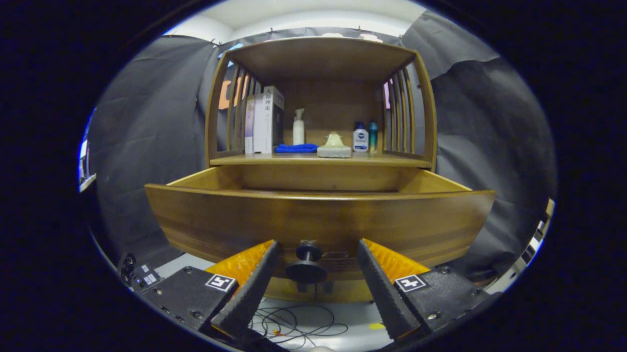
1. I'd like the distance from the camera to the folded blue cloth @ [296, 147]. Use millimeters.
approximately 521 millimeters
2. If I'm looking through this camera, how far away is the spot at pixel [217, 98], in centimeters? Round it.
approximately 32 centimeters
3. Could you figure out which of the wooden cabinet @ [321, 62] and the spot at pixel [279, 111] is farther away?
the spot at pixel [279, 111]
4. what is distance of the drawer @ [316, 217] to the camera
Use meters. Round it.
approximately 0.14 meters
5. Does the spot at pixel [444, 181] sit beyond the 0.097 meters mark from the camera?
yes
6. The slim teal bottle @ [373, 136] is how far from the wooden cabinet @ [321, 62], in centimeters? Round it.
approximately 39 centimeters
